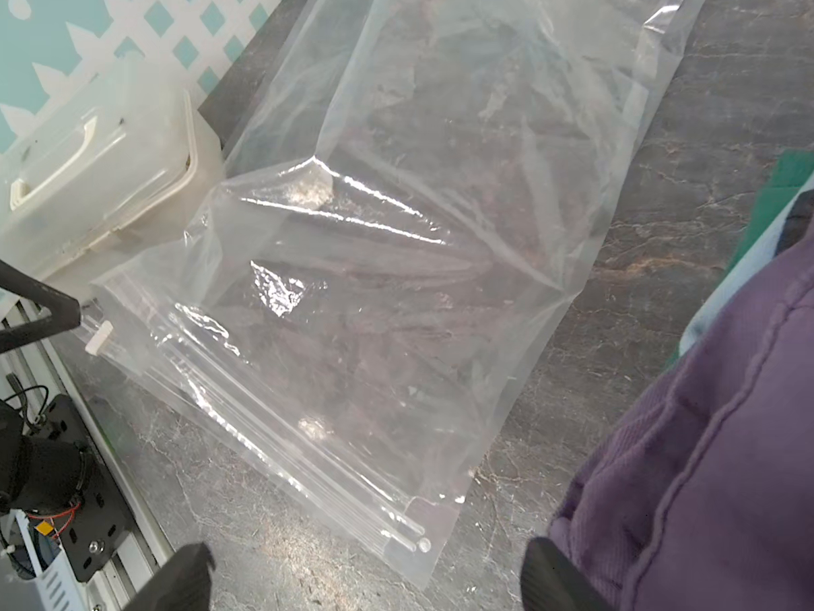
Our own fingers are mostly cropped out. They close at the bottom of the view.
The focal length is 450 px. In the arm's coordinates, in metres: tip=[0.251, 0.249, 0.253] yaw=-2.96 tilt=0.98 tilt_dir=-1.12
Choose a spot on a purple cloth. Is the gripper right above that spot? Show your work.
Purple cloth: at (789, 517)
Spot straight below the gripper: (504, 572)
Offset right in the image ≈ 0.102 m
Offset up in the image ≈ 0.015 m
Image right, in the arm's axes = (cos(yaw), sin(yaw)) = (cos(-2.96), sin(-2.96)) = (-0.984, -0.181)
Image up, in the arm's axes = (-sin(yaw), cos(yaw)) = (0.181, -0.984)
Move = offset right · image right + offset up · image up = 0.102 · (-0.984, -0.181) + 0.015 · (0.181, -0.984) = (-0.098, -0.033) m
Target = tip + move = (0.251, 0.249) + (-0.098, -0.033) = (0.153, 0.216) m
Distance to move = √((-0.098)² + (-0.033)²) = 0.103 m
Lined up (within 0.02 m)? 0.103 ≥ 0.02, so no
